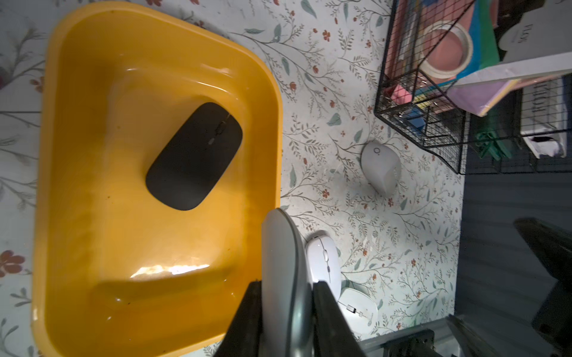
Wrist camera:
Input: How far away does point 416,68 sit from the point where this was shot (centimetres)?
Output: 32.9 centimetres
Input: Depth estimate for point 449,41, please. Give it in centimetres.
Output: 36.0 centimetres
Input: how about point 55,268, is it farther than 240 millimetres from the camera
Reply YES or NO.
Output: NO
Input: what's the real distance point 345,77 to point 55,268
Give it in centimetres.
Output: 39.4 centimetres
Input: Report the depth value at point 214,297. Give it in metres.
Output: 0.207 metres
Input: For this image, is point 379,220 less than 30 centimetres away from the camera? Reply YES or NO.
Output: NO
